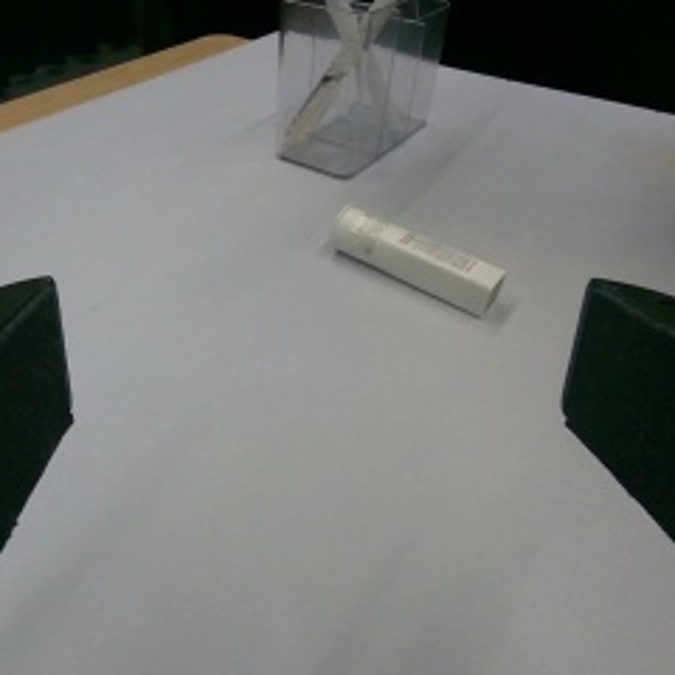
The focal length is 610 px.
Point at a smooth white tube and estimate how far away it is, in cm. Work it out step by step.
Position in the image: (437, 268)
Edge pixels: (336, 226), (494, 294)
Size in pixels = sqrt((494 - 336)**2 + (294 - 226)**2) = 172 px
Real size ~ 8.9 cm
Distance = focal length * real size / size in pixels = 610 * 8.9 / 172 = 31.6 cm
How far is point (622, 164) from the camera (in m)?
0.43
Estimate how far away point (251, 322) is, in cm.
29.4
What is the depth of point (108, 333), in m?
0.29
